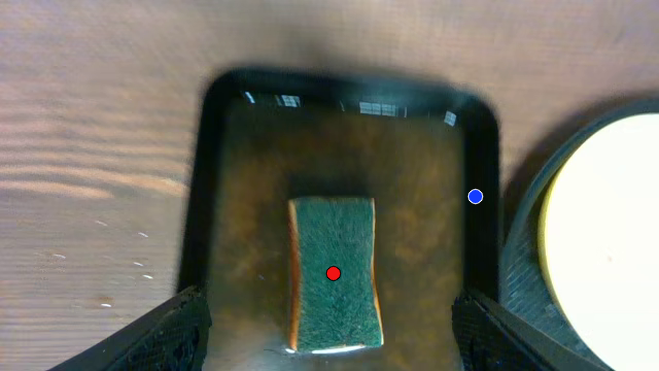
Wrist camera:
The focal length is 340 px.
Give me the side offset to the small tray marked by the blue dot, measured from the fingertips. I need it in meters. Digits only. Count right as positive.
0.098
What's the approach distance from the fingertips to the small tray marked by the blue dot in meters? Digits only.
0.130
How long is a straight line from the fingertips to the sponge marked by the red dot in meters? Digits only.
0.104
